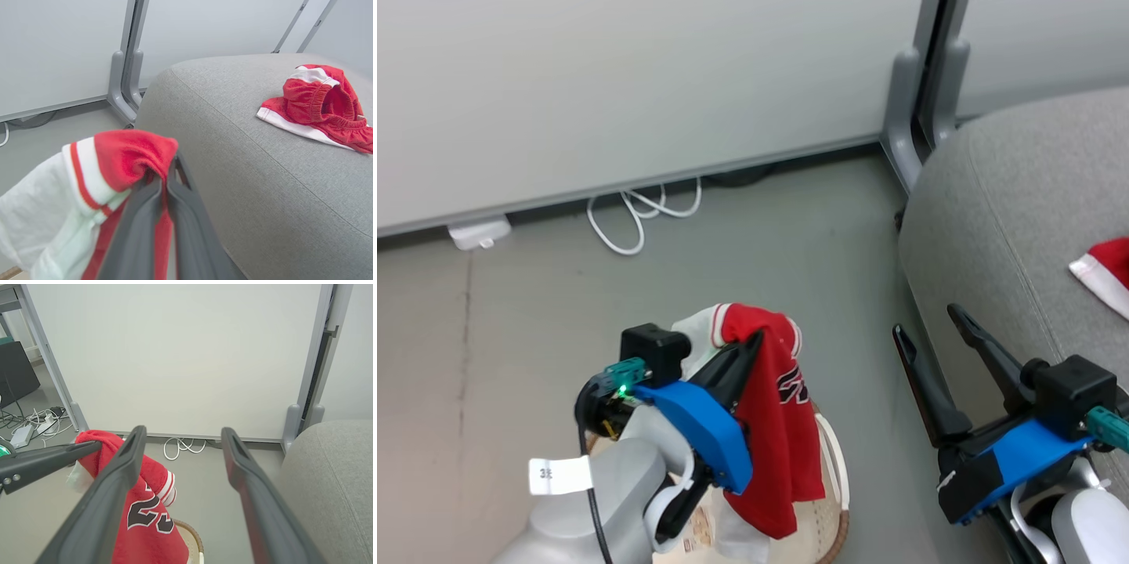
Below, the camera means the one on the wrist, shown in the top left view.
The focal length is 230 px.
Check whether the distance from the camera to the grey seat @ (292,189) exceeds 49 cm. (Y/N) N
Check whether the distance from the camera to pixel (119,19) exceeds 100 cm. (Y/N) N
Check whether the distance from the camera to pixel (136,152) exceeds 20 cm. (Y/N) N
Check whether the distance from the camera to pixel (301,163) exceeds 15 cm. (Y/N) Y
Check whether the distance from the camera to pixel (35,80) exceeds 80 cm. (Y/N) N
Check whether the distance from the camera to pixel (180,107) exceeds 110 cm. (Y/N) N
